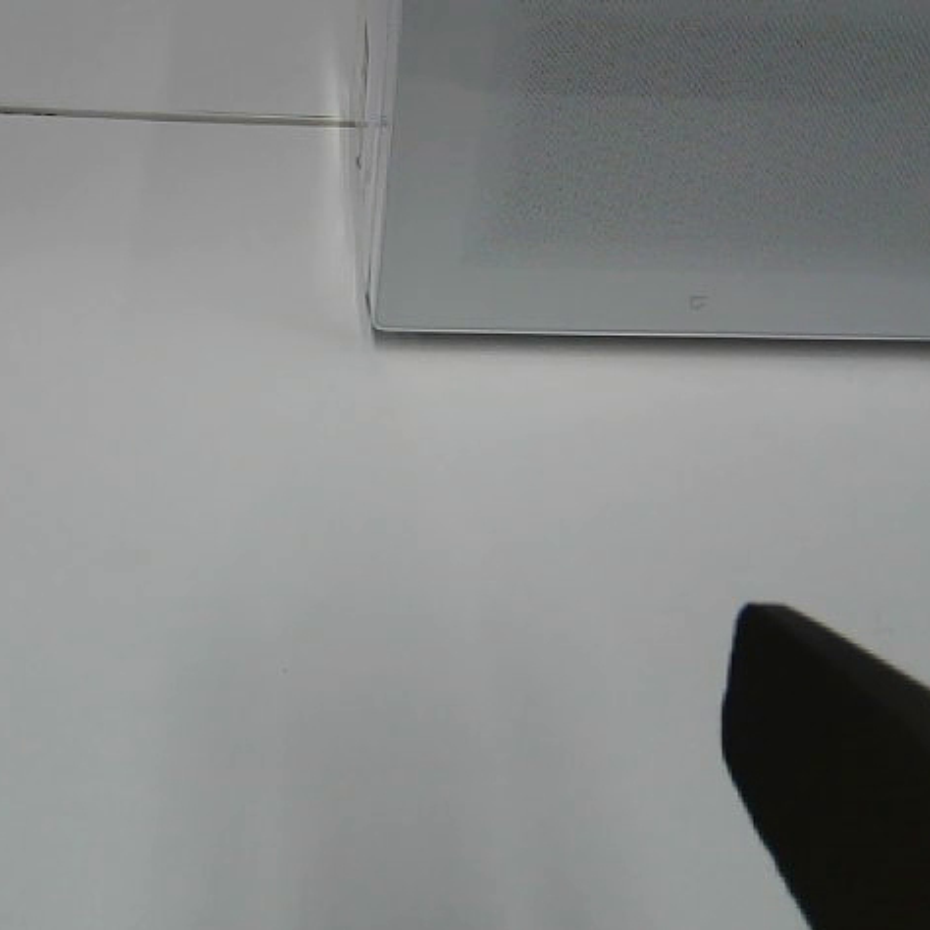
Query: Is the microwave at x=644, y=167 left or right of the gripper, and by how much?
Result: Looks like 13.6 cm right.
Query: would 60 cm of forward travel leave the gripper short of the microwave
Result: no
